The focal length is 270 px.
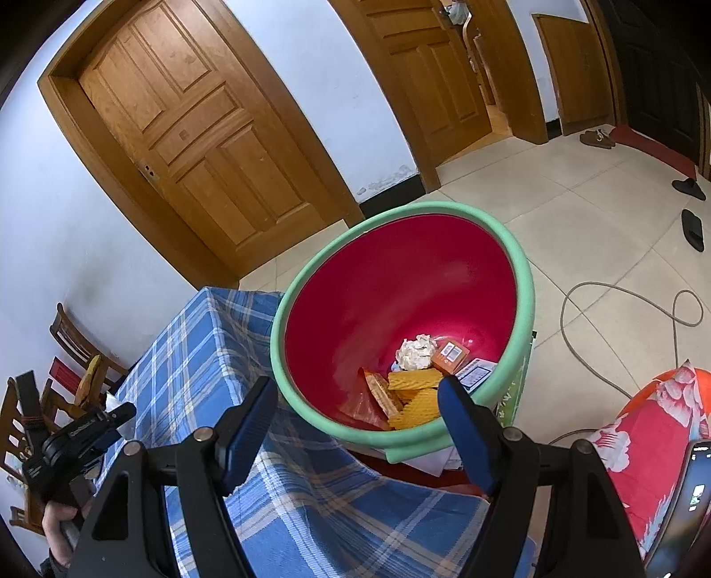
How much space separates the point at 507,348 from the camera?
0.158 metres

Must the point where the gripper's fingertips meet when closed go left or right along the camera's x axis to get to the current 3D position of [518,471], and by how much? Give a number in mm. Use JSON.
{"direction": "right", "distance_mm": 43}

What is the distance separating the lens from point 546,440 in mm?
461

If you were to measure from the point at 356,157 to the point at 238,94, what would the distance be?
678 millimetres

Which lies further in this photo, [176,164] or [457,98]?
[457,98]

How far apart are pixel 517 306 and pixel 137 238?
5.071ft

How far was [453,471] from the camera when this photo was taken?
0.327 meters

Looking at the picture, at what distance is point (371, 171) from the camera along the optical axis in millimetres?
1168

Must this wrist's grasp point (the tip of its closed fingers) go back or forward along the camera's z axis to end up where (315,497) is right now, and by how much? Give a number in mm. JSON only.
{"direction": "forward", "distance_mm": 48}

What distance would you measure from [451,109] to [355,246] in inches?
63.64

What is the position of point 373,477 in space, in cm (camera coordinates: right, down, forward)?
(1.8, 16.9, 23.6)

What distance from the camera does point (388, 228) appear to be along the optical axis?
0.304 meters

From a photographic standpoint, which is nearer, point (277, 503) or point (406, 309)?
point (277, 503)

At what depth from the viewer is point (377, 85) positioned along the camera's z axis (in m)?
0.879

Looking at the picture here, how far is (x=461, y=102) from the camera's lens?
1273 mm

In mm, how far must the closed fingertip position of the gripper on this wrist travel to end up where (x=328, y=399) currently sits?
159

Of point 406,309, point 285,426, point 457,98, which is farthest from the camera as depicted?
point 457,98

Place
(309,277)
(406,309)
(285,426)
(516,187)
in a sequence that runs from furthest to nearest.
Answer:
(516,187), (406,309), (309,277), (285,426)

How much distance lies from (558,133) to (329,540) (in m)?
2.104

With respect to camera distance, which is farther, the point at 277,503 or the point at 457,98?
the point at 457,98

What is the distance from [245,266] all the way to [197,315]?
51.94 inches

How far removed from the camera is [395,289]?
1.200 feet

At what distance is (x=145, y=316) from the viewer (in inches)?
52.77

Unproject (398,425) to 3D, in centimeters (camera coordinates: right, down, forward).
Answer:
(5.6, 15.1, 33.1)

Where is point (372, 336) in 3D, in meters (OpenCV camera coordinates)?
(0.025, 0.040, 0.399)

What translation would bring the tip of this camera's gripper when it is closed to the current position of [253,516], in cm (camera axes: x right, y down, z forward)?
(-7.1, 10.6, 0.9)

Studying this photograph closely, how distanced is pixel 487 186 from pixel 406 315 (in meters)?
1.100
